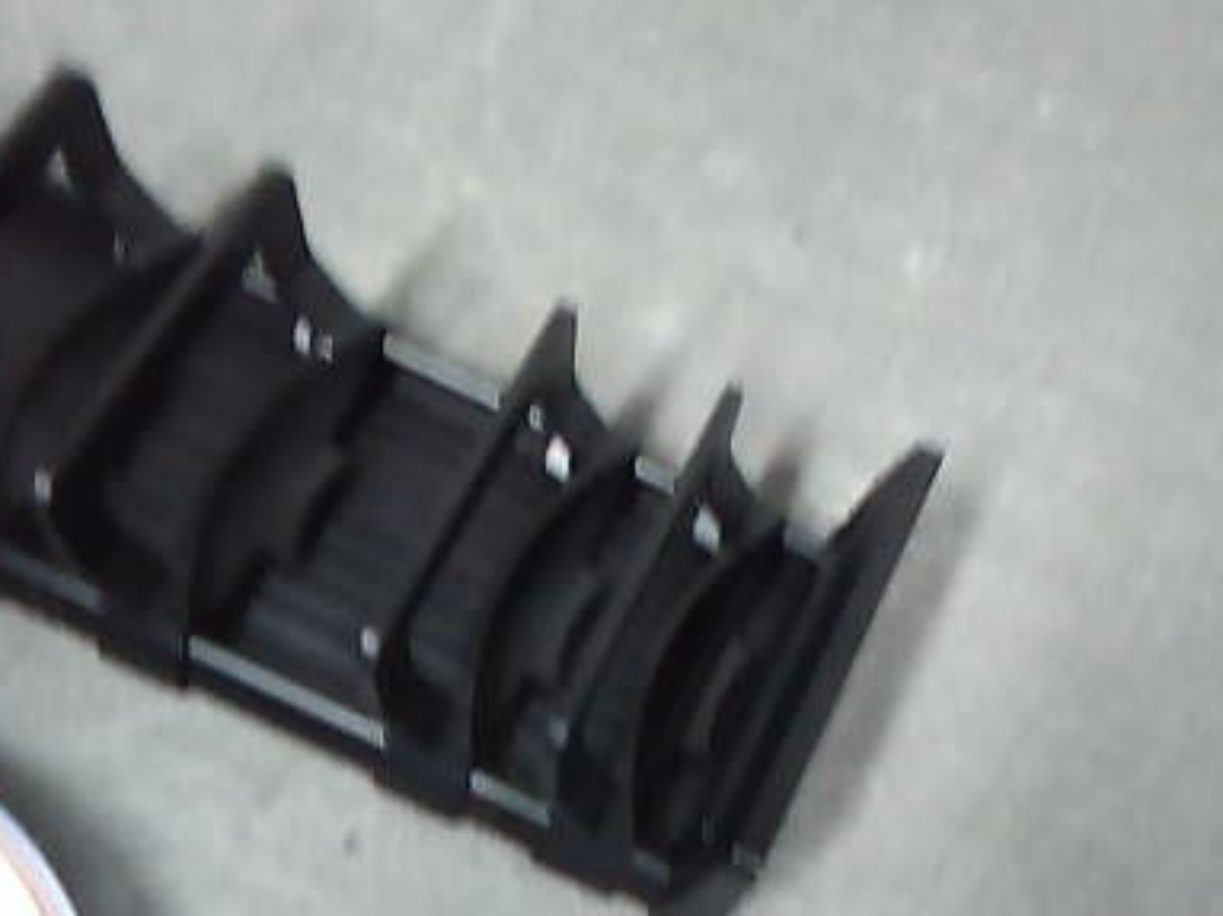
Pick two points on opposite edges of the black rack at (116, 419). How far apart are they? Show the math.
True size ≈ 12.2 cm
Edge pixels: (101, 642), (296, 205)
Size in pixels = √((296 - 101)² + (642 - 205)²) = 479 px
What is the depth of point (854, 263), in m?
0.467
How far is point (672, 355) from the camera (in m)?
0.442
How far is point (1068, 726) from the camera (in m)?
0.417
